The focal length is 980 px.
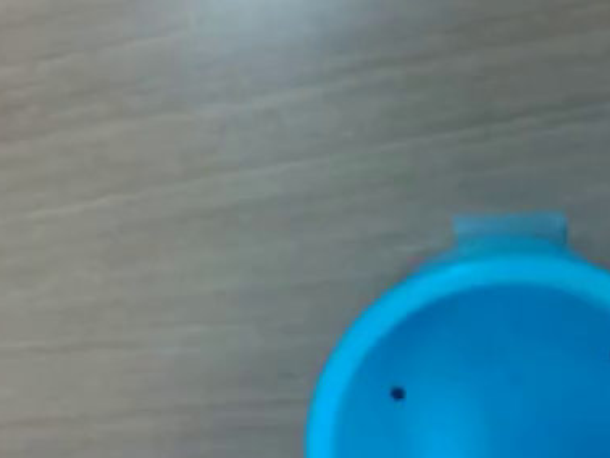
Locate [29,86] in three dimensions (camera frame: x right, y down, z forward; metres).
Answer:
(-0.082, -0.043, 0.308)

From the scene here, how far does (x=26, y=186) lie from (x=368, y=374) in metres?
0.123

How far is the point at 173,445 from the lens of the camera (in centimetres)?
32.2

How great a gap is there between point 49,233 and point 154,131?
47mm

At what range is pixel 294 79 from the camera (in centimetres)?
29.4

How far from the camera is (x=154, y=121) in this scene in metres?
0.303

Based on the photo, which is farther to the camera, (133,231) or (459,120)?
(133,231)

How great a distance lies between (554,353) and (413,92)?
8.8 centimetres

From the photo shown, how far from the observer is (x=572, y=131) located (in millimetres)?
282

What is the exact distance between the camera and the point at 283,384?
31.2cm

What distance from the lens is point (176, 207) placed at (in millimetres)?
307

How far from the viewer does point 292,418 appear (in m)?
0.313

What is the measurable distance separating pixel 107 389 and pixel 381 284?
9.6cm

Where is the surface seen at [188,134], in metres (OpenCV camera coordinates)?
(-0.035, -0.028, 0.302)

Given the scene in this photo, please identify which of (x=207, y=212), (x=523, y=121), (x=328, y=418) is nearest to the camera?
(x=328, y=418)

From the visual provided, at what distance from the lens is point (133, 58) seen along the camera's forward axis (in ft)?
0.987

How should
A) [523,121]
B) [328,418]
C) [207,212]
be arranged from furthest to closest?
[207,212], [523,121], [328,418]

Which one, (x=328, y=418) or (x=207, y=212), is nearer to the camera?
(x=328, y=418)

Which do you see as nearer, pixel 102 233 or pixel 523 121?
pixel 523 121

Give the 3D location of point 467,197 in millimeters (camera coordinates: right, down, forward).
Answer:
(48, -9, 291)

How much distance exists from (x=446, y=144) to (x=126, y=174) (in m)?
0.098

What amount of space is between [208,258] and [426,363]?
75mm

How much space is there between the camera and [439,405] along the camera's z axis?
29.8 cm
